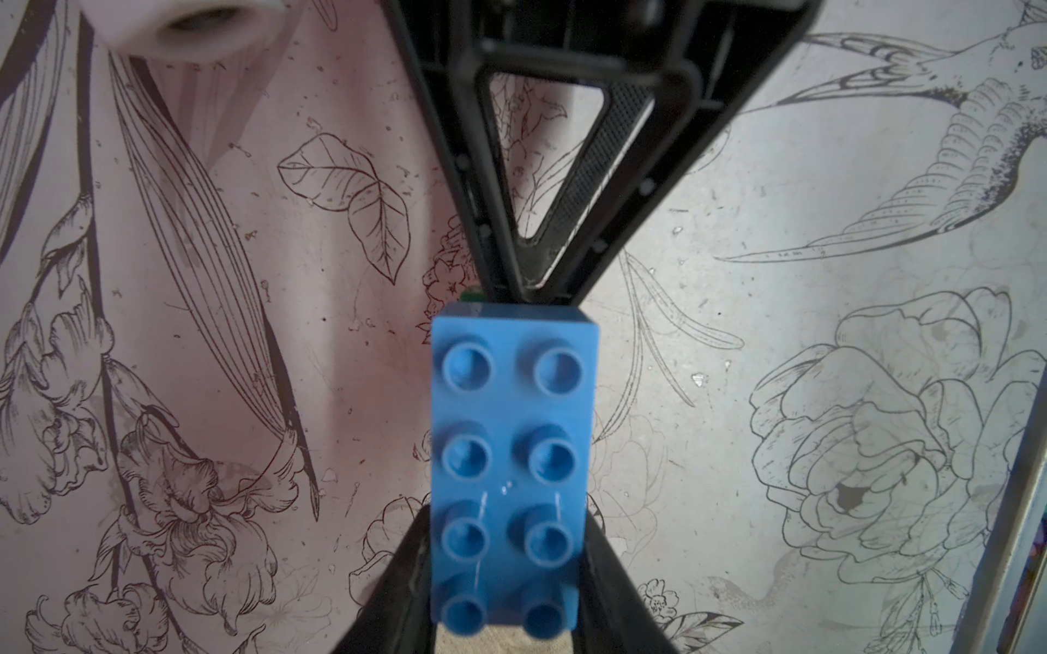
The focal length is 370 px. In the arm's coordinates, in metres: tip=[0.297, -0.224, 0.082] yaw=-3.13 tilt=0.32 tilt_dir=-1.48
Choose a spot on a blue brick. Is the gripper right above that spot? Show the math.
Blue brick: pixel (513, 470)
Going straight down, the gripper lands at: (507, 528)
Error right in the picture ≈ 0.001 m
Error up in the picture ≈ 0.024 m
Picture right, in the arm's axes = (cos(yaw), sin(yaw)) = (cos(-3.13), sin(-3.13)) = (-1.000, -0.012)
Picture up, in the arm's axes = (-sin(yaw), cos(yaw)) = (0.012, -1.000)
Move = error right × picture right + error up × picture up = 0.001 × (-1.000, -0.012) + 0.024 × (0.012, -1.000) = (-0.001, -0.024) m
Goal = tip + move = (0.297, -0.224) + (-0.001, -0.024) = (0.296, -0.248) m
Distance to move = √((-0.001)² + (-0.024)²) = 0.024 m
Lined up (within 0.02 m)? 0.024 ≥ 0.02, so no
